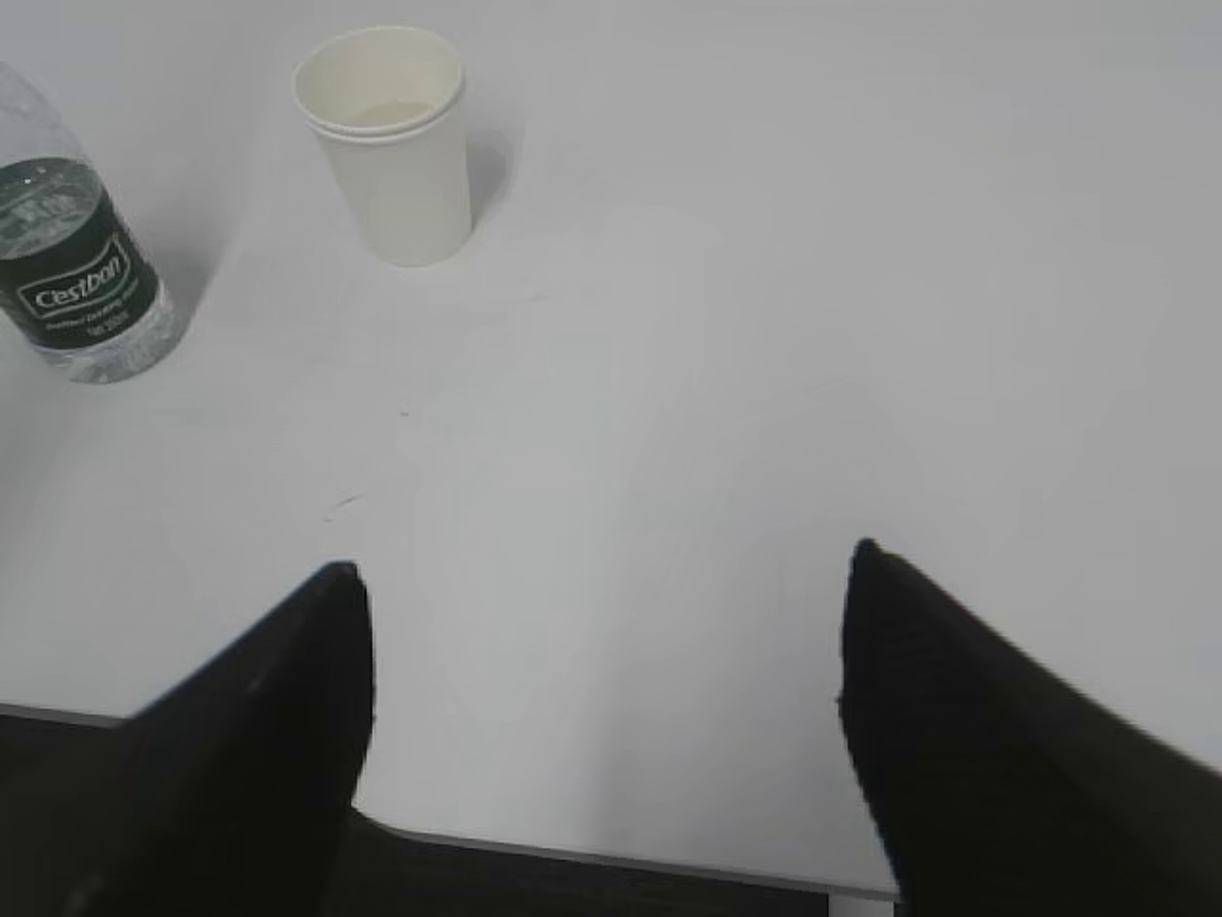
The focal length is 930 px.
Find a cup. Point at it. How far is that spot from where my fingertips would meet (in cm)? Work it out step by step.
Where the fingertips would meet: pixel (606, 620), depth ~ 12.1 cm
Cup: pixel (392, 144), depth ~ 37.6 cm
Ahead = object depth - fingertip depth = 37.6 - 12.1 = 25.5 cm
Right of the fingertips ~ -8.8 cm
Down from the fingertips ~ -13.7 cm
Distance = sqrt(ahead**2 + right**2 + down**2) = sqrt(25.5**2 + (-8.8)**2 + (-13.7)**2) = 30.3 cm
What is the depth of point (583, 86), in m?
0.524
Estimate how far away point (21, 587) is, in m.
0.359
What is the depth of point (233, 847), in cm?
7.9
